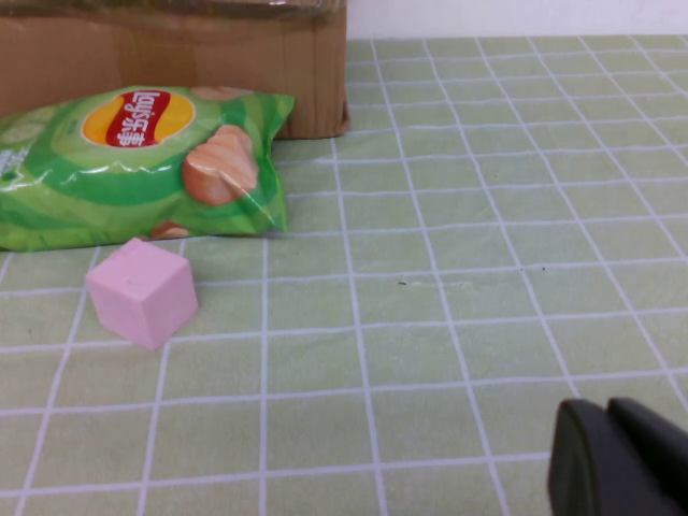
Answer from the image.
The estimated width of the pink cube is 2.2 inches.
